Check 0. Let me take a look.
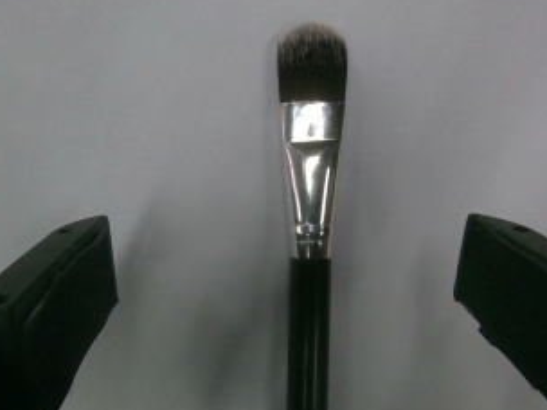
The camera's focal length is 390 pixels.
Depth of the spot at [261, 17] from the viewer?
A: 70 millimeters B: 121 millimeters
B
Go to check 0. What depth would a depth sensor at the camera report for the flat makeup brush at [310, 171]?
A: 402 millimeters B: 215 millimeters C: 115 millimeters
C
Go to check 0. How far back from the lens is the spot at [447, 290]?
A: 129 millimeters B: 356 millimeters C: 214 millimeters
A
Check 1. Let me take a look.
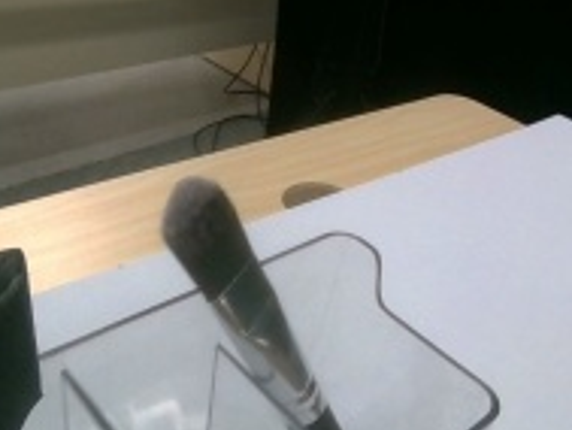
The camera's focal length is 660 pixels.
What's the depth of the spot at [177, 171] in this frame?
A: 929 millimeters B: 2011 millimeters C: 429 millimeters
C
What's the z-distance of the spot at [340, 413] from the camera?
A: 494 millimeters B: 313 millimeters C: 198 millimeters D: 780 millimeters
C
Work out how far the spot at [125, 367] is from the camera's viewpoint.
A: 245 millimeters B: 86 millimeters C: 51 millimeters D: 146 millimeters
D
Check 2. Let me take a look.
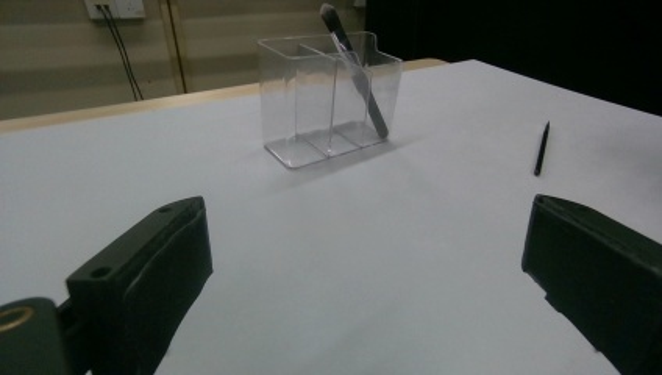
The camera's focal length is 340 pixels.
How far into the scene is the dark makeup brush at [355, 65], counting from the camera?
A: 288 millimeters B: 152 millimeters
A
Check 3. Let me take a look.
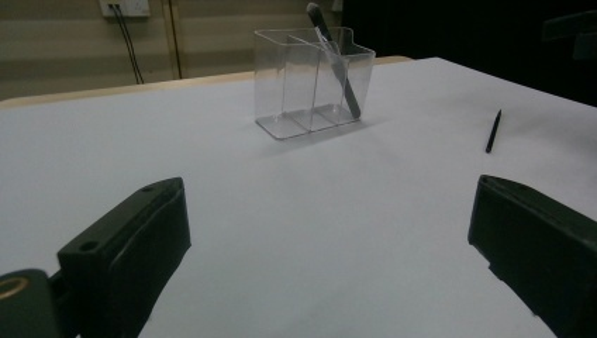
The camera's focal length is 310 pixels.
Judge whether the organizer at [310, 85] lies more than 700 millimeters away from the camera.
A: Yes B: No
B
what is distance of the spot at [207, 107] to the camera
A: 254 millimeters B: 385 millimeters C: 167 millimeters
B
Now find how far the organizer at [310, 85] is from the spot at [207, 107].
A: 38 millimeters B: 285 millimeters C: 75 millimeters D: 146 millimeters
D
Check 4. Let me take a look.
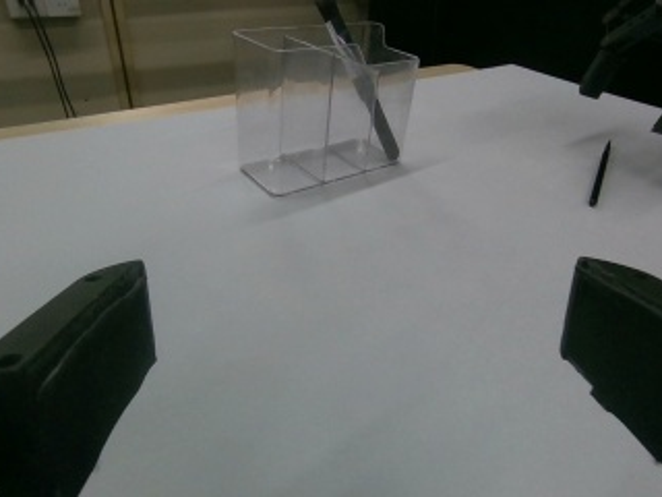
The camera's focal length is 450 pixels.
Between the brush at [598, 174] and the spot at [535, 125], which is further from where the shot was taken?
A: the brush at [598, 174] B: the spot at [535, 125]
B
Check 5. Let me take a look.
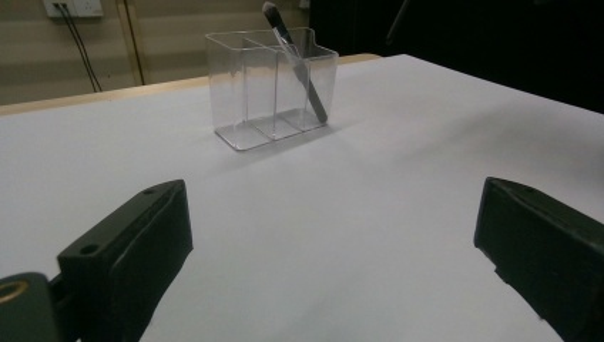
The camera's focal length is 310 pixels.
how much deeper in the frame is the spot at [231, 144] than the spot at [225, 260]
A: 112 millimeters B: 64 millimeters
A
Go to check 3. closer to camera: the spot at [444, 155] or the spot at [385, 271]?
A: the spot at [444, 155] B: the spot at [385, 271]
B
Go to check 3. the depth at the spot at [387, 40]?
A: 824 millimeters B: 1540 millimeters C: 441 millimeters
B
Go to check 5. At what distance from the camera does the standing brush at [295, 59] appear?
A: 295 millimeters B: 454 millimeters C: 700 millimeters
A
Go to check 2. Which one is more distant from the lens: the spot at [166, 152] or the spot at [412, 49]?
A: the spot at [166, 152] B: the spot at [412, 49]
B
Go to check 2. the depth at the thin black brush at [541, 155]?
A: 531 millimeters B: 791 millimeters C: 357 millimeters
C
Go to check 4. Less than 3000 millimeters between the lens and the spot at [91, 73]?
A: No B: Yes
B
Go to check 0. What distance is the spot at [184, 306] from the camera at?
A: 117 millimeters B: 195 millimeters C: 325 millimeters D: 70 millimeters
A
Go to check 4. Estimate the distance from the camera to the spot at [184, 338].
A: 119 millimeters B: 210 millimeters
B
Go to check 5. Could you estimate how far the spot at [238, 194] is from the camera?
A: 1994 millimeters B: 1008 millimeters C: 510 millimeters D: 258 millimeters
D
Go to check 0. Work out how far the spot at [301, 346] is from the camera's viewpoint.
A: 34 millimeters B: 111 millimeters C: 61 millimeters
B
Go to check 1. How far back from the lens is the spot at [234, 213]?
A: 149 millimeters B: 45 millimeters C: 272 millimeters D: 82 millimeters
A
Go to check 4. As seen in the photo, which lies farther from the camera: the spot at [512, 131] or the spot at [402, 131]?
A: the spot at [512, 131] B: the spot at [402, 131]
A
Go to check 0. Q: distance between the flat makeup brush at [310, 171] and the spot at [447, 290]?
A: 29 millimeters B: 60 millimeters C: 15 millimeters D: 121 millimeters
B
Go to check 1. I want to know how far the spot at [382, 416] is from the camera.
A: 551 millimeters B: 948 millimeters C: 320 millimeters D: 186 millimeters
D
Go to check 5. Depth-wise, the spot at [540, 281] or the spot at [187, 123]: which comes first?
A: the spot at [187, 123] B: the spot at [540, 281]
B
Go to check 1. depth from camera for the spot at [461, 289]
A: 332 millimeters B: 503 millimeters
A
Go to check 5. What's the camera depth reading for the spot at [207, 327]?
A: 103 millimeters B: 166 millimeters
B
